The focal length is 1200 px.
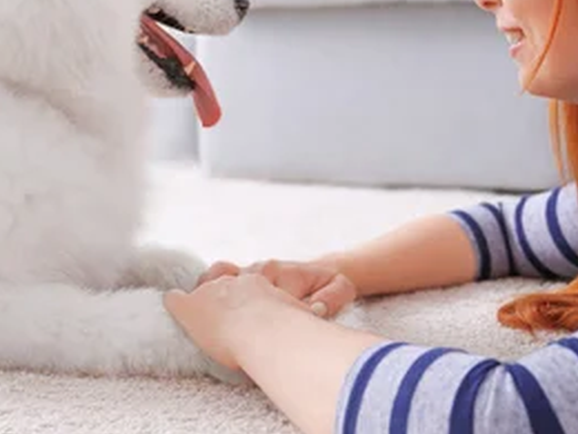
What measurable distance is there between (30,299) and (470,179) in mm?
1435

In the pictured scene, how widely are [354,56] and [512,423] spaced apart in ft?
6.02

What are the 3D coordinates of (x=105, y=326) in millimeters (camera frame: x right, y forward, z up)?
(-187, 1243, -110)

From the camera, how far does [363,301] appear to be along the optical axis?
1564mm

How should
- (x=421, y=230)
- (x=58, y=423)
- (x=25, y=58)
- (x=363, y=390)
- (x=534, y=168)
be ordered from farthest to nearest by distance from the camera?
(x=534, y=168)
(x=421, y=230)
(x=25, y=58)
(x=58, y=423)
(x=363, y=390)

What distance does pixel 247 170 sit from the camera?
2.79 meters

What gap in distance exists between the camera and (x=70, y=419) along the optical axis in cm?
112

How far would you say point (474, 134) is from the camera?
2.50 meters

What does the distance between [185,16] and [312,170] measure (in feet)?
3.92

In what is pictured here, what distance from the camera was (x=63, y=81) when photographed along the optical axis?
139 centimetres

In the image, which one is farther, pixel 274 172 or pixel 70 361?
pixel 274 172

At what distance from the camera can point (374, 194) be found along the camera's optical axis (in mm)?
2508

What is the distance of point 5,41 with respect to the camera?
1.34m

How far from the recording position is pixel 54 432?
1.09 metres

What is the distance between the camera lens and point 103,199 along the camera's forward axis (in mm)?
1383

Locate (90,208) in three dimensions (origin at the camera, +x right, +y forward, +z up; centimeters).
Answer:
(-22, 136, 1)

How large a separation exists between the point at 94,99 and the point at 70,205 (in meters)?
0.15

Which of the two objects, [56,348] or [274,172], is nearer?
[56,348]

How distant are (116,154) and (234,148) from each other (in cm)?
135

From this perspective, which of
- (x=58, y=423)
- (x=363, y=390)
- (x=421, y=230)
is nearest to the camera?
(x=363, y=390)

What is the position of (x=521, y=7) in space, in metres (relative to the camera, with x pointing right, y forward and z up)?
(0.21, 1.05, 0.19)

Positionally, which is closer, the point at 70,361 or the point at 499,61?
the point at 70,361

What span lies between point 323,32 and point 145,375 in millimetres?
1523
